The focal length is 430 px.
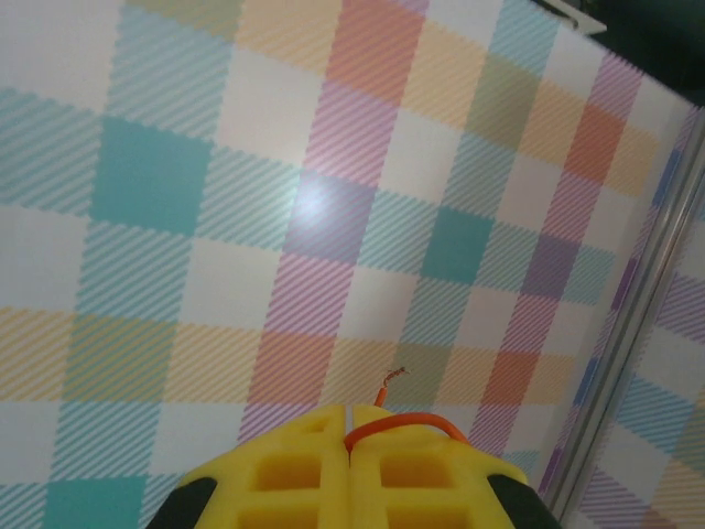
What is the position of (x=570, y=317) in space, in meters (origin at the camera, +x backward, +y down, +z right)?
(-0.675, 0.082, 0.352)

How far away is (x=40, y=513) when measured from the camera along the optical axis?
418 mm

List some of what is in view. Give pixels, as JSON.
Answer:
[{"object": "orange wire", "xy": [402, 421]}]

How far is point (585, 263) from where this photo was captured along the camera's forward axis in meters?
0.656

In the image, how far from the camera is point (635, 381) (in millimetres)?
705

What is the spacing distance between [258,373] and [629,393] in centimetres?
62.0

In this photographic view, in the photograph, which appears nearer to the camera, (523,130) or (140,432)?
(140,432)

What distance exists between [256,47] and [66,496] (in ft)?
1.540

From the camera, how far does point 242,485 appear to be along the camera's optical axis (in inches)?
2.41

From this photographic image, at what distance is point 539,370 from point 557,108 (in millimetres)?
390

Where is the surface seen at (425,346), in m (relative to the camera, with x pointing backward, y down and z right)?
(-0.566, 0.105, 0.104)

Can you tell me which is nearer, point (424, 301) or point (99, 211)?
point (99, 211)

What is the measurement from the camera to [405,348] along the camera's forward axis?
0.553 meters

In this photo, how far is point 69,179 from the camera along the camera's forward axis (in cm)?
35.5

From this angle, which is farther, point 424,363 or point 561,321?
point 561,321

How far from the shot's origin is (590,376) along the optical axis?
0.741 m

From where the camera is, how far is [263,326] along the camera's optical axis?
463mm

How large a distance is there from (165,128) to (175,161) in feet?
0.095
